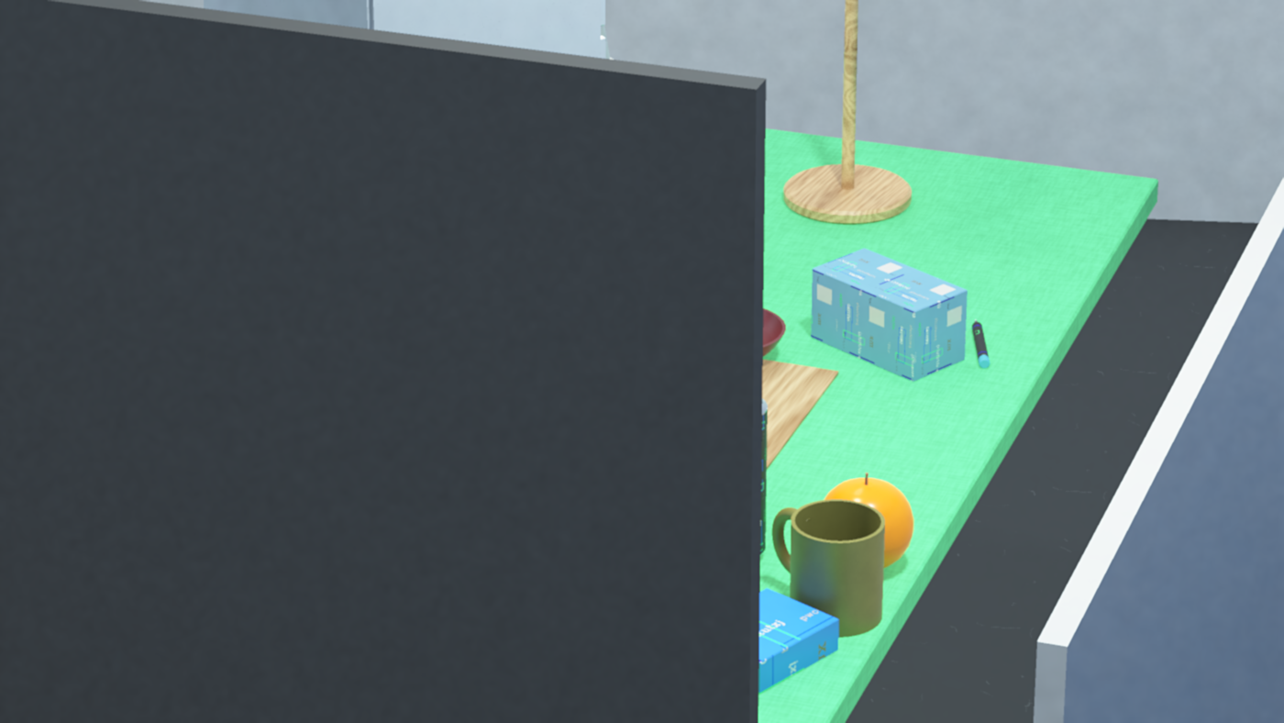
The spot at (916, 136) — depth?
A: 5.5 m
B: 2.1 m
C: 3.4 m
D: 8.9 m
A: 5.5 m
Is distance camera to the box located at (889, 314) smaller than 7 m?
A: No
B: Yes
B: Yes
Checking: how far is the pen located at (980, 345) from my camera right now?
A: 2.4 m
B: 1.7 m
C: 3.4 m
C: 3.4 m
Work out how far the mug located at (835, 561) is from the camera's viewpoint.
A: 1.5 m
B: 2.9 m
B: 2.9 m
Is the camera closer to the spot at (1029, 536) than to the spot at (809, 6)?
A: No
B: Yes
B: Yes
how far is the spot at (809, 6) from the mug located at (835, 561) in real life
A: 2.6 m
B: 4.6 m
A: 2.6 m
